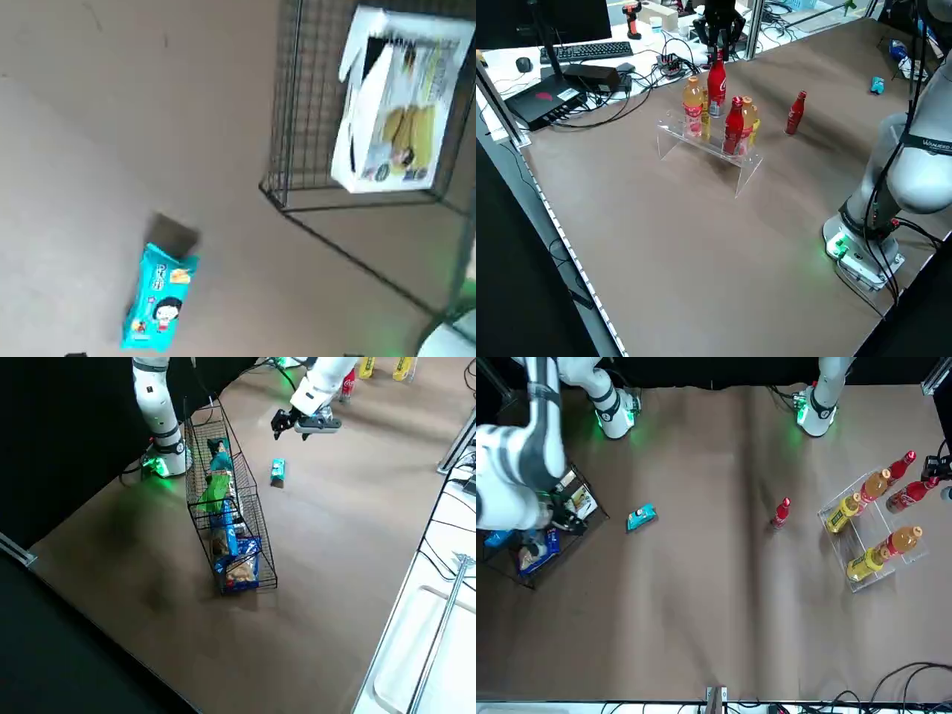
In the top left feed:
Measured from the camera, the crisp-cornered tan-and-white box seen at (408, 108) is 37.8 cm away.
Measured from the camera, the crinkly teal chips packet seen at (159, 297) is 41.0 cm away.
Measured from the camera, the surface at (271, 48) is 39.1 cm away.
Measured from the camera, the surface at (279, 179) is 43.6 cm away.
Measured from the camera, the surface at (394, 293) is 53.0 cm away.
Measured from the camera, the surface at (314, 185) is 44.7 cm away.
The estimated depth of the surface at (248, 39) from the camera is 38.4 cm.
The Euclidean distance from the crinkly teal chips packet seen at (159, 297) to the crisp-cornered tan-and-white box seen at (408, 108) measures 28.9 cm.
